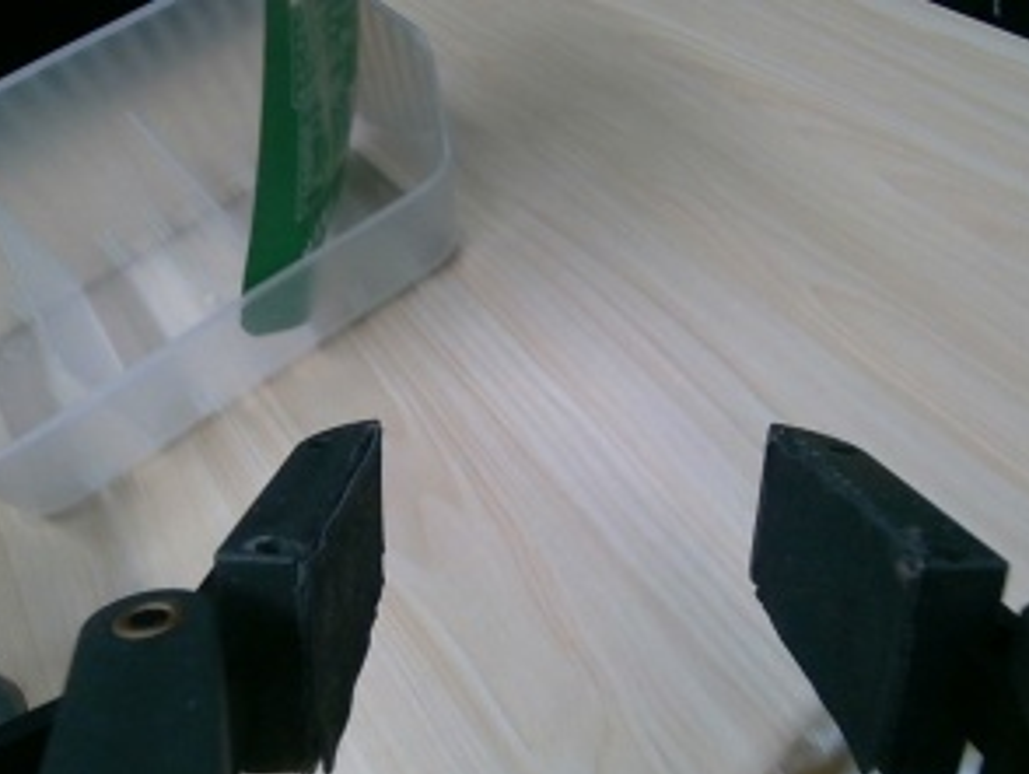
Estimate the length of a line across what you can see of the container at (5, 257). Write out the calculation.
Physical size ≈ 16.5 cm
Opposite edges: (30, 68), (210, 412)
Apparent size = √((210 - 30)² + (412 - 68)²) = 388 px
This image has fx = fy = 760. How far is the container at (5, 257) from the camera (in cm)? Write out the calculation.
Depth = focal length × physical size / apparent size = 760 × 16.5 / 388 = 32.3 cm
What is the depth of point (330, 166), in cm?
28.9
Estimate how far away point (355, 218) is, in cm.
36.7
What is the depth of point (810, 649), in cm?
8.6
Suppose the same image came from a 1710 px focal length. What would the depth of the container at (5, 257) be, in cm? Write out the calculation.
Depth = focal length × physical size / apparent size = 1710 × 16.5 / 388 = 72.7 cm
